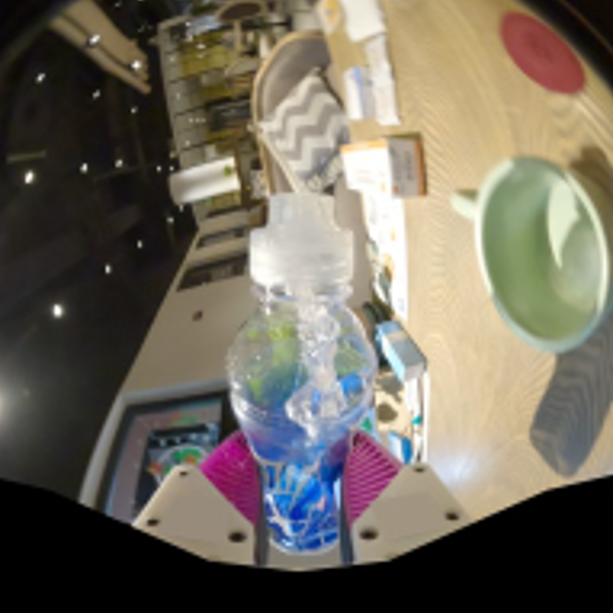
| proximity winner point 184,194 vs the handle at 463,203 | handle at 463,203 |
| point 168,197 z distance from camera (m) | 4.50 |
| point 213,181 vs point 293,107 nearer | point 293,107 |
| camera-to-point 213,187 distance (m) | 4.58 |
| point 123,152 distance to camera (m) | 3.59 |
